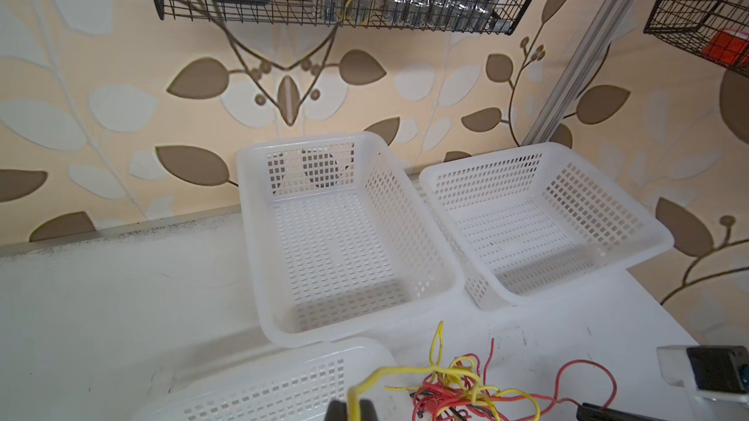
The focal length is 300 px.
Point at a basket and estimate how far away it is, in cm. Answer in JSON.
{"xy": [353, 263], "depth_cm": 50.7}
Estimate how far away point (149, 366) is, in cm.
39.2
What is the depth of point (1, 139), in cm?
39.1
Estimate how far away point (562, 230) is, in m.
0.601
